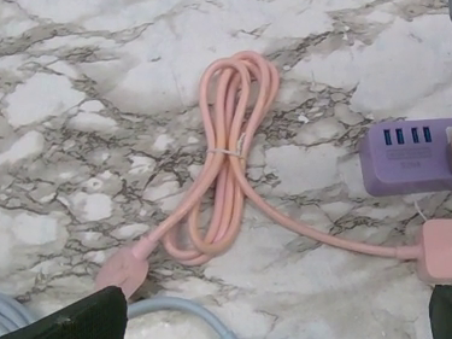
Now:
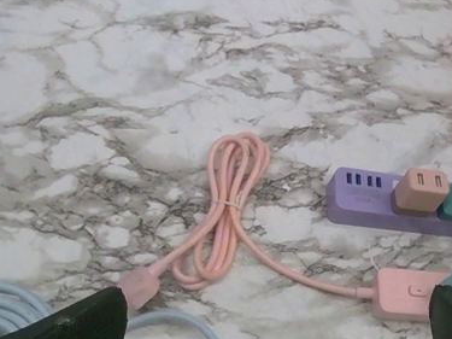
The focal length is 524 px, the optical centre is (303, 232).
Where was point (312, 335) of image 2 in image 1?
[344, 309]
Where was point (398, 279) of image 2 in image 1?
[449, 234]
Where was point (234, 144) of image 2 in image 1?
[231, 69]
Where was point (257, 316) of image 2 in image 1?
[274, 291]
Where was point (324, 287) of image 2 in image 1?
[356, 248]
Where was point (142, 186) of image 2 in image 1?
[122, 137]
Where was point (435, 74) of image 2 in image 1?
out of view
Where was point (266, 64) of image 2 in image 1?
out of view
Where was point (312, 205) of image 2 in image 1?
[337, 140]
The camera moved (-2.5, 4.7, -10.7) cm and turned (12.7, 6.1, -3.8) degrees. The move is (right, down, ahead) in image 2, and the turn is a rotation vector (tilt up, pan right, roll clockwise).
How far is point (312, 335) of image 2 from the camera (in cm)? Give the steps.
In image 1: (344, 309)
Lens distortion: small
Without the rotation = (344, 309) rotated by (-12.7, -6.1, 3.8) degrees = (279, 434)
Parallax in y = 434 - 335 = 99 px
Pixels from centre = 434 - 232 = 202 px
Depth = (focal length * move down - pixels from centre * move ahead) / parallax = (524 * 4.7 - 202 * (-10.7)) / 99 = (2462.8 - (-2161.4)) / 99 = 4624.2 / 99 = 46.7 cm
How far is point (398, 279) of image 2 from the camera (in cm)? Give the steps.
In image 1: (449, 234)
Lens distortion: small
Without the rotation = (449, 234) rotated by (-12.7, -6.1, 3.8) degrees = (389, 359)
Parallax in y = 359 - 279 = 80 px
Pixels from centre = 359 - 232 = 127 px
Depth = (focal length * move down - pixels from centre * move ahead) / parallax = (524 * 4.7 - 127 * (-10.7)) / 80 = (2462.8 - (-1358.9)) / 80 = 3821.7 / 80 = 47.8 cm
